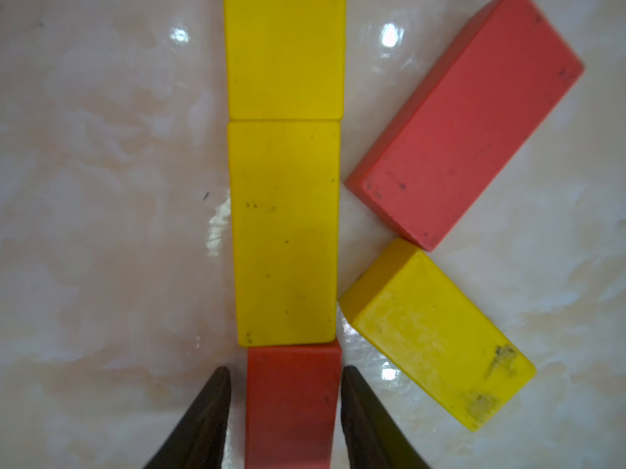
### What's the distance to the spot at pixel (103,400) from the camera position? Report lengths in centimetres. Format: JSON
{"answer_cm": 8.9}

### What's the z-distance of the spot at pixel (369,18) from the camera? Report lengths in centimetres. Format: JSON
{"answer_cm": 7.9}

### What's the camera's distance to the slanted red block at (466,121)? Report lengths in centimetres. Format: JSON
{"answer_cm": 7.5}

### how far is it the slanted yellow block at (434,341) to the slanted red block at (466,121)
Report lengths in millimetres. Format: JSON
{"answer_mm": 62}

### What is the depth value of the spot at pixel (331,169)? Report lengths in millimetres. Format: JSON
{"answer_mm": 71}

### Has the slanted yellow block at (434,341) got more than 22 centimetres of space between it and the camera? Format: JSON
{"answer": false}

